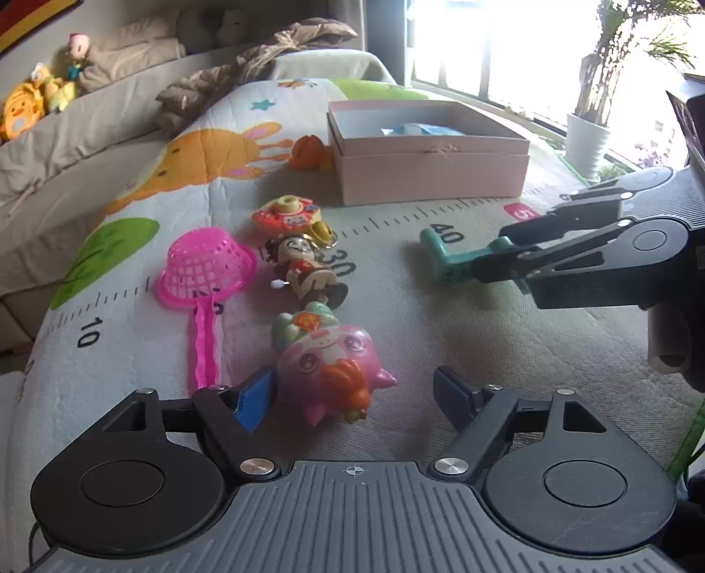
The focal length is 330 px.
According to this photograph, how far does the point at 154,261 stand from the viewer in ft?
0.828

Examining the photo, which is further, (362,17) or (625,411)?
(362,17)

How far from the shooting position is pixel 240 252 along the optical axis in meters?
0.239

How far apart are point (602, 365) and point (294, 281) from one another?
0.207 metres

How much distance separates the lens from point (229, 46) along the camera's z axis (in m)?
1.002

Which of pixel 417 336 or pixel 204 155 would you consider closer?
pixel 417 336

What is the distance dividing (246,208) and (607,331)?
0.341 metres

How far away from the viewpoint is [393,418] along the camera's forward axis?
0.156 m

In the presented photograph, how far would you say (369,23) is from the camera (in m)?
0.968

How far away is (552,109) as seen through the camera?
6.471ft

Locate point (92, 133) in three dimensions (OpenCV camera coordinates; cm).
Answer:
(-105.7, -63.8, 90.5)

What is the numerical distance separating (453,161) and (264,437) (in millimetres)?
278

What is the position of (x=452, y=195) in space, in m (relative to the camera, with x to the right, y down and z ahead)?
(0.100, -0.097, 0.313)

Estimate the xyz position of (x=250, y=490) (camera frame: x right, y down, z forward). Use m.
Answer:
(-0.020, 0.038, 0.053)

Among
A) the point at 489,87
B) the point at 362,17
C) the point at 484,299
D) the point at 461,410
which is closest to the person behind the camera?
the point at 461,410

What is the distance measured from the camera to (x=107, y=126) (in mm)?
919

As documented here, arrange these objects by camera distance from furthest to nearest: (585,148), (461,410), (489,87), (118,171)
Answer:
(489,87) → (585,148) → (118,171) → (461,410)

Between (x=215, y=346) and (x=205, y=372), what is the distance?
0.070 feet

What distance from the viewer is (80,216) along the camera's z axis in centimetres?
60.7

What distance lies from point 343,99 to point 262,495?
0.620 meters

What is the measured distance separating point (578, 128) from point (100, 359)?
209.4 cm

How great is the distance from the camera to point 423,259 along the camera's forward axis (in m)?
0.247
